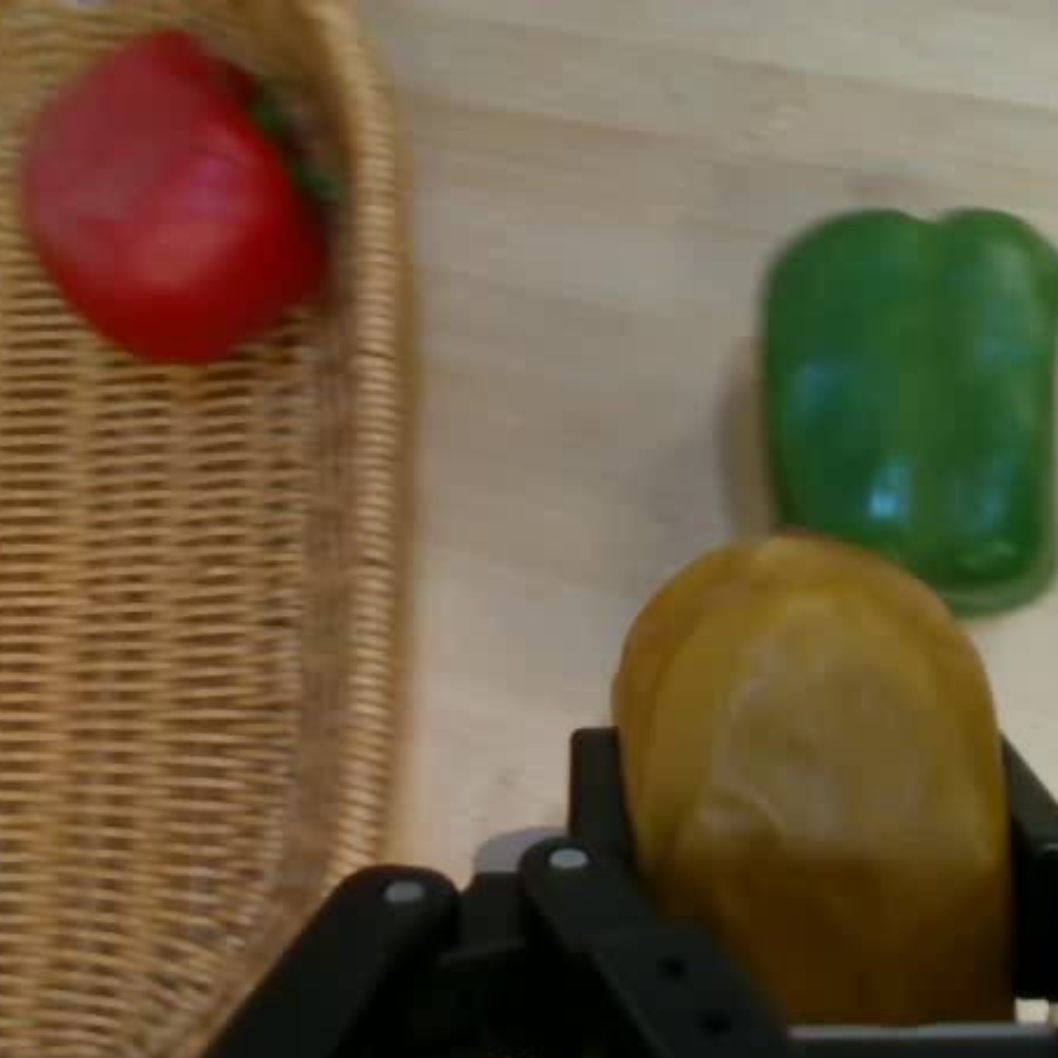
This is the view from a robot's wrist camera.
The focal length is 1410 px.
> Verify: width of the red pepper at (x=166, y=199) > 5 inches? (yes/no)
no
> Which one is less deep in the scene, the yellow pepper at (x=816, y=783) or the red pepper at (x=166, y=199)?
the yellow pepper
